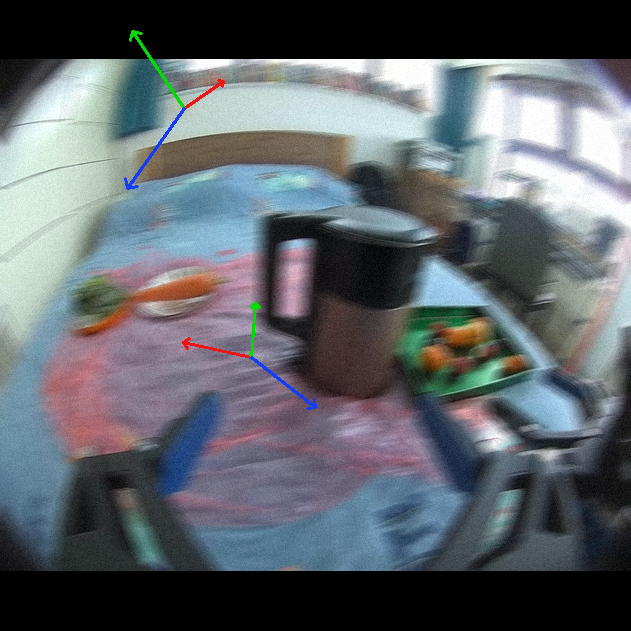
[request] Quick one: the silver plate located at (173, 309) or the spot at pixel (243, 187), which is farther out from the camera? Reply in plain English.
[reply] The farther one is the spot at pixel (243, 187).
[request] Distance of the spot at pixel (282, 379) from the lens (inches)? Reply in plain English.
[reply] 13.5 inches from the camera.
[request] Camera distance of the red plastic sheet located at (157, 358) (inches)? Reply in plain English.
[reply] It's 13.6 inches away.
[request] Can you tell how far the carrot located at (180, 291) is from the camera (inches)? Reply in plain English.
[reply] Its depth is about 18.0 inches.
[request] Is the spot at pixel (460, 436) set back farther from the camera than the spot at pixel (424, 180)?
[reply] No
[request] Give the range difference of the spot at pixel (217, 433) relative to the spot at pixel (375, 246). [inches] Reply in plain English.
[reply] 2.1 inches behind.
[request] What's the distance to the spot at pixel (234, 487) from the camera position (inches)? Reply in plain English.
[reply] Roughly 8.3 inches from the viewpoint.
